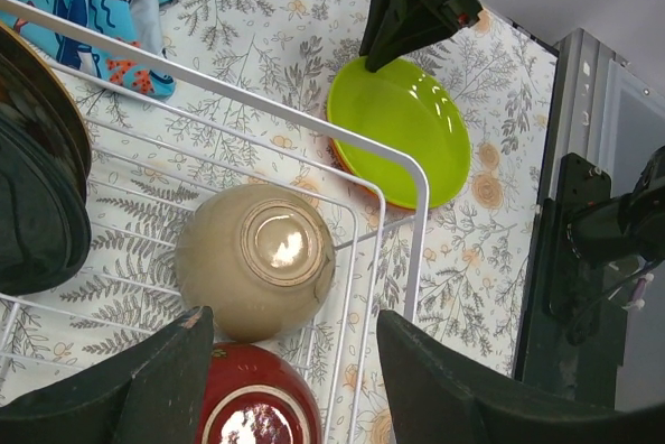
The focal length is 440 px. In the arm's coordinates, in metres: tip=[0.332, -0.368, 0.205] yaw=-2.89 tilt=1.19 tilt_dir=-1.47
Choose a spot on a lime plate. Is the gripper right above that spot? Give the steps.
Lime plate: pixel (397, 107)
Going straight down, the gripper lands at: (224, 350)
Offset right in the image ≈ 0.164 m
Offset up in the image ≈ 0.240 m
Image right, in the arm's axes = (cos(yaw), sin(yaw)) = (cos(-2.89), sin(-2.89)) = (-0.969, -0.249)
Image up, in the arm's axes = (-sin(yaw), cos(yaw)) = (0.249, -0.969)
Move = offset right · image right + offset up · image up = 0.164 · (-0.969, -0.249) + 0.240 · (0.249, -0.969) = (-0.099, -0.273) m
New position = tip + move = (0.332, -0.368) + (-0.099, -0.273) = (0.233, -0.641) m
Length of the move = √((-0.099)² + (-0.273)²) = 0.290 m
Lined up (within 0.02 m)? 0.290 ≥ 0.02, so no
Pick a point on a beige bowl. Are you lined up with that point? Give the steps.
Beige bowl: pixel (255, 247)
Going straight down, the gripper lands at: (224, 350)
Offset right in the image ≈ 0.011 m
Offset up in the image ≈ 0.058 m
Image right, in the arm's axes = (cos(yaw), sin(yaw)) = (cos(-2.89), sin(-2.89)) = (-0.969, -0.249)
Image up, in the arm's axes = (-sin(yaw), cos(yaw)) = (0.249, -0.969)
Move = offset right · image right + offset up · image up = 0.011 · (-0.969, -0.249) + 0.058 · (0.249, -0.969) = (0.004, -0.059) m
New position = tip + move = (0.332, -0.368) + (0.004, -0.059) = (0.336, -0.427) m
Length of the move = √(0.004² + (-0.059)²) = 0.059 m
Lined up (within 0.02 m)? 0.059 ≥ 0.02, so no
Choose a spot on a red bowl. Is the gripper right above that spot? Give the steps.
Red bowl: pixel (258, 441)
Going straight down, the gripper lands at: (224, 350)
Offset right in the image ≈ 0.015 m
Offset up in the image ≈ -0.048 m
Image right, in the arm's axes = (cos(yaw), sin(yaw)) = (cos(-2.89), sin(-2.89)) = (-0.969, -0.249)
Image up, in the arm's axes = (-sin(yaw), cos(yaw)) = (0.249, -0.969)
Move = offset right · image right + offset up · image up = 0.015 · (-0.969, -0.249) + (-0.048) · (0.249, -0.969) = (-0.026, 0.043) m
New position = tip + move = (0.332, -0.368) + (-0.026, 0.043) = (0.306, -0.325) m
Length of the move = √((-0.026)² + 0.043²) = 0.050 m
Lined up (within 0.02 m)? 0.050 ≥ 0.02, so no
